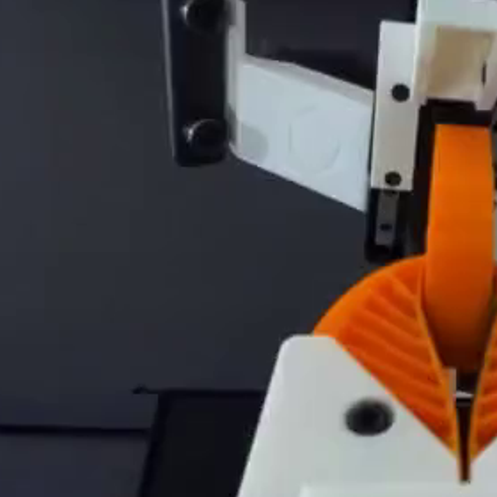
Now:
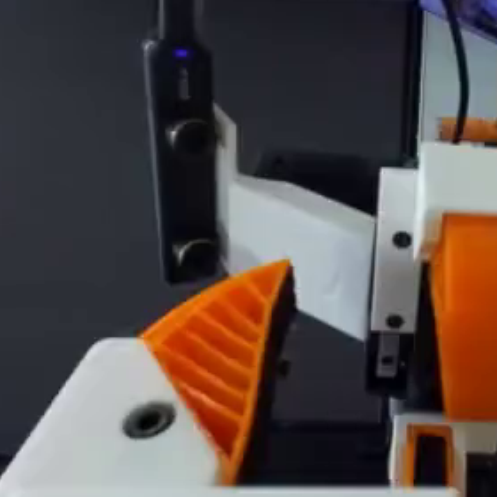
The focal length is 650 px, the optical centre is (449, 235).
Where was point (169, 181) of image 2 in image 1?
[182, 56]
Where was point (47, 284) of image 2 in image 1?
[51, 260]
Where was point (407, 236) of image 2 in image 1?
[405, 88]
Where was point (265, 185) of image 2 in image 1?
[272, 65]
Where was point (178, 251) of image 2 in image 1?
[188, 130]
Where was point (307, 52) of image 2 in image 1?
[311, 33]
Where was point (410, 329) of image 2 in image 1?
[407, 187]
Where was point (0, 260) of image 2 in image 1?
[5, 235]
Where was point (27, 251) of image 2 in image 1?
[31, 226]
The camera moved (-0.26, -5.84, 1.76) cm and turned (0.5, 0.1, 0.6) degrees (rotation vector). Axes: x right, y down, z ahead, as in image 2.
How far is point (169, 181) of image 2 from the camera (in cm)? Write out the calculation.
Same point in image 1: (182, 56)
Lens distortion: small
With the camera's turn undone = (182, 56) rotated by (-0.5, -0.1, -0.6) degrees = (179, 65)
Disparity in y = 65 - 181 = -116 px
Pixels from centre = 65 - 235 = -170 px
Depth = (focal length · move down - pixels from centre · move ahead) / disparity = (650 · (-5.84) - (-170) · 1.76) / (-116) = (-3796 - (-299.2)) / (-116) = -3496.8 / (-116) = 30.1 cm
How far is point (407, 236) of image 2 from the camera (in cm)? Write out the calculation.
Same point in image 1: (405, 88)
Lens distortion: small
With the camera's turn undone = (405, 88) rotated by (-0.5, -0.1, -0.6) degrees = (402, 94)
Disparity in y = 94 - 236 = -142 px
Pixels from centre = 94 - 235 = -141 px
Depth = (focal length · move down - pixels from centre · move ahead) / disparity = (650 · (-5.84) - (-141) · 1.76) / (-142) = (-3796 - (-248.16)) / (-142) = -3547.84 / (-142) = 25.0 cm
